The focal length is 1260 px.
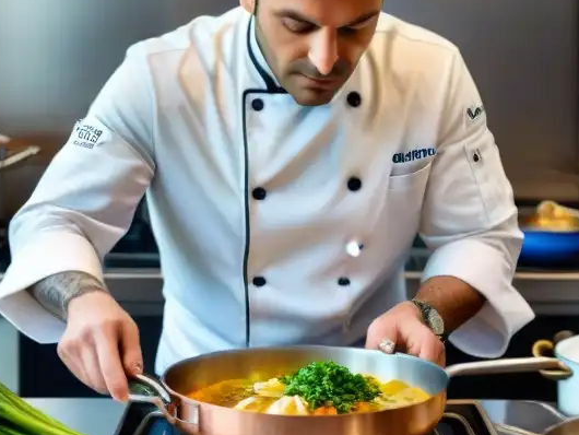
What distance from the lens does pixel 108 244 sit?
2.40 meters

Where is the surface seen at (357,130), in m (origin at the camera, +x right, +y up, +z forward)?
(0.13, 0.17, 2.43)

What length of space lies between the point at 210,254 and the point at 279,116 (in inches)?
12.8

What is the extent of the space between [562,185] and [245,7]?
1.88 meters

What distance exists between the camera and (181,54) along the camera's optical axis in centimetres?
247

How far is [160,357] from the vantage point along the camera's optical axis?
2.71m

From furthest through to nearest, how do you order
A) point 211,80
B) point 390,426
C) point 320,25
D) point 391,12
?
point 391,12, point 211,80, point 320,25, point 390,426

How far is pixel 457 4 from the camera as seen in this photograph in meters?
3.78

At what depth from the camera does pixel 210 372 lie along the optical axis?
1.89 m

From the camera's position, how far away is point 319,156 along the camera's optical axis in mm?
2446

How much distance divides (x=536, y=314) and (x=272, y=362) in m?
1.34

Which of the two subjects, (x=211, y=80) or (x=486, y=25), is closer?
(x=211, y=80)

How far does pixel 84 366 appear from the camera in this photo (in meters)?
1.88

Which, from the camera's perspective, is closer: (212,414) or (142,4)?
(212,414)

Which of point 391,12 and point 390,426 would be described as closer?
point 390,426

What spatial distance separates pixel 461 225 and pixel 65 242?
30.8 inches

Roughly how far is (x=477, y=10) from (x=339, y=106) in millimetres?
1504

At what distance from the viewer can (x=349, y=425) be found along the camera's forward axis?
1595 millimetres

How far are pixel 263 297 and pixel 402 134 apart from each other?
1.38 ft

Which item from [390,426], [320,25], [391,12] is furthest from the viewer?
[391,12]

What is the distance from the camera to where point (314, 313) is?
8.14ft

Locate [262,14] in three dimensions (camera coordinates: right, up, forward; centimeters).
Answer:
(-5, 35, 214)

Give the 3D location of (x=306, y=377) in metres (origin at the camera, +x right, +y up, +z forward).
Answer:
(0.02, -0.22, 1.73)
